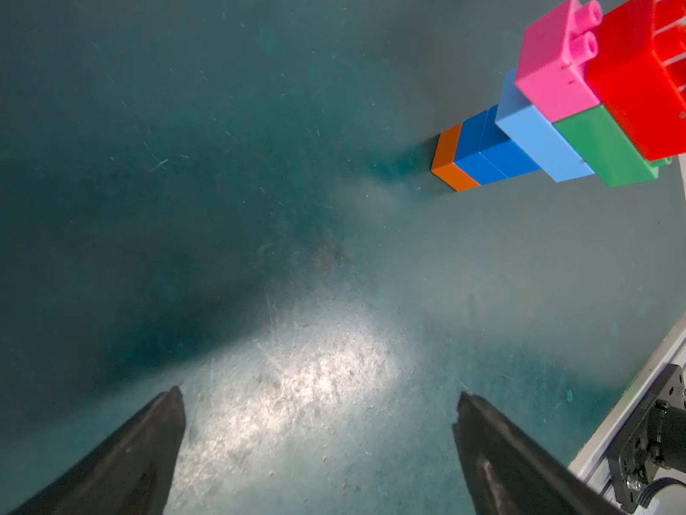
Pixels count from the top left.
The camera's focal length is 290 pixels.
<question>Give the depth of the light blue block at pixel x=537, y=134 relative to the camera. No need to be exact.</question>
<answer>Somewhere near 15 centimetres.</answer>
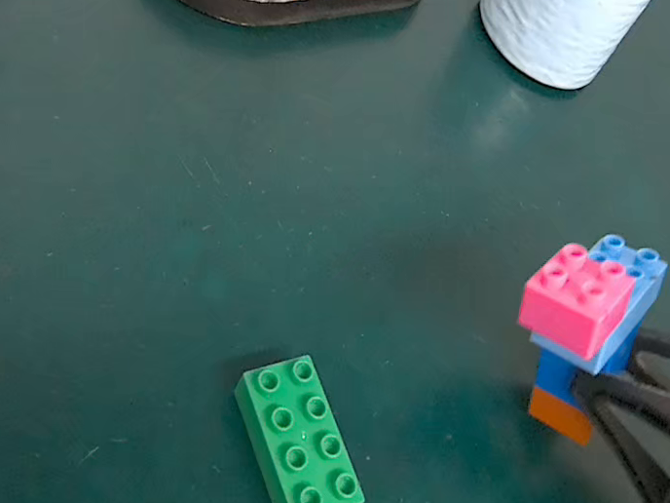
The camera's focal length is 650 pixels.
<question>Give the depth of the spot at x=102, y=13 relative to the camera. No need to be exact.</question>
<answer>Somewhere near 36 centimetres.</answer>
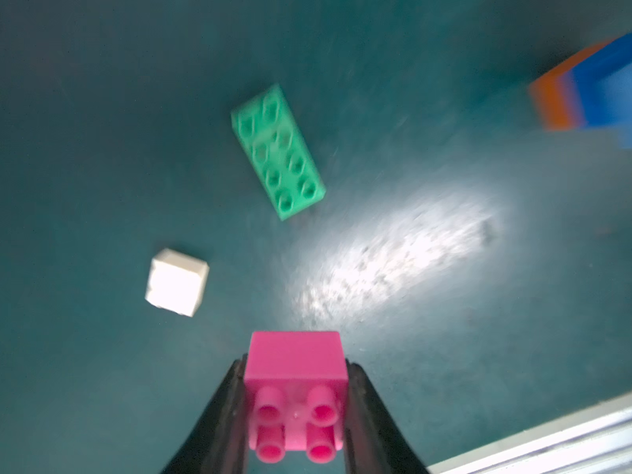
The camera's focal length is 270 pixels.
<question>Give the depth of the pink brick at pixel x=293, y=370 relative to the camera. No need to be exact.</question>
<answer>Somewhere near 8 centimetres.</answer>
